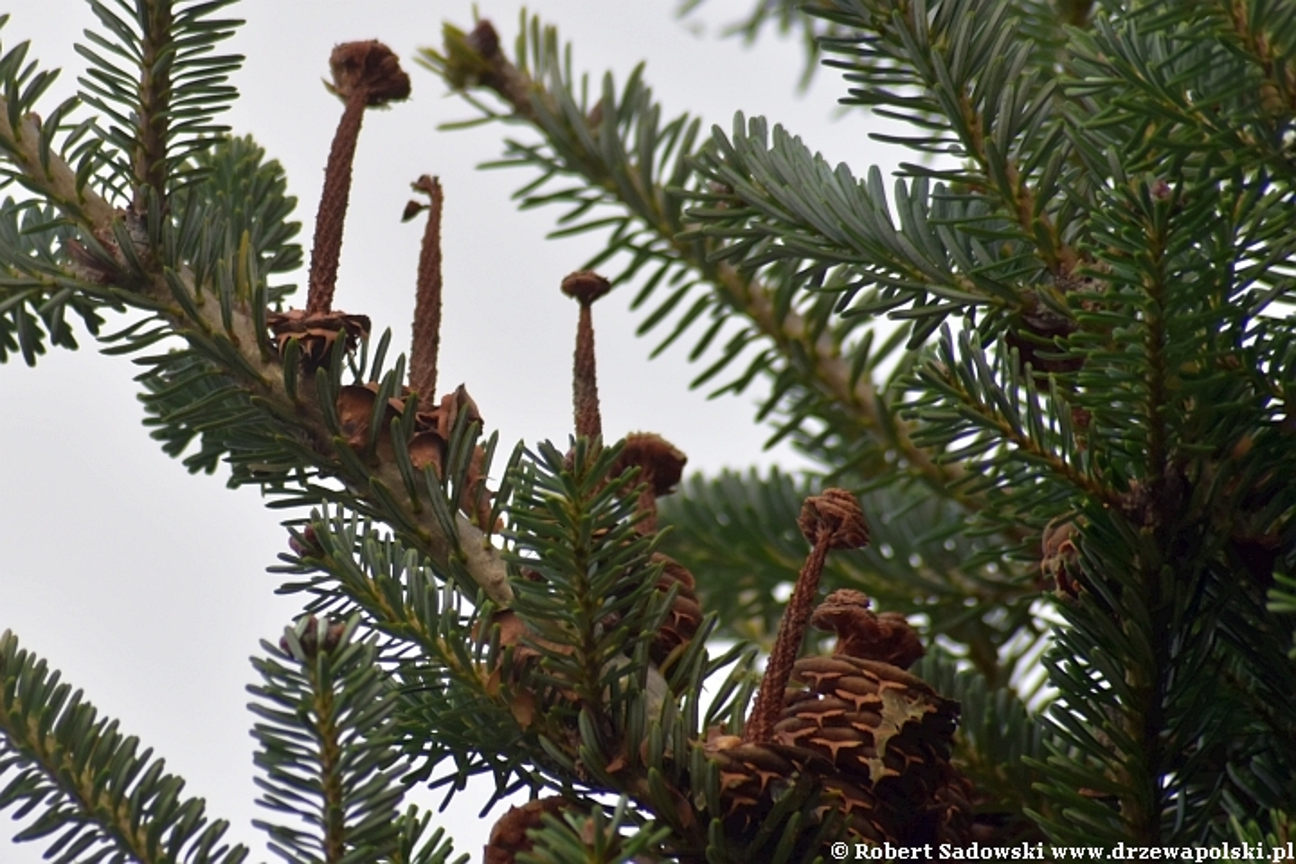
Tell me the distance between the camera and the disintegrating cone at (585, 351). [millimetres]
506mm
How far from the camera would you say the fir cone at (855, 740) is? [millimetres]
483mm
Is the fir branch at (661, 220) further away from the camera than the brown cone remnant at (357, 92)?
yep
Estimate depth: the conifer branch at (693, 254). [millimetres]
671mm
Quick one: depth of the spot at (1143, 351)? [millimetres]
479mm
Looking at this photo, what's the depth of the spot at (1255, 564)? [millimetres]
497mm
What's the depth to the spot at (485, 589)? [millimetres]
497mm
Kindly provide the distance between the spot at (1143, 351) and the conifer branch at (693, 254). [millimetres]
216mm
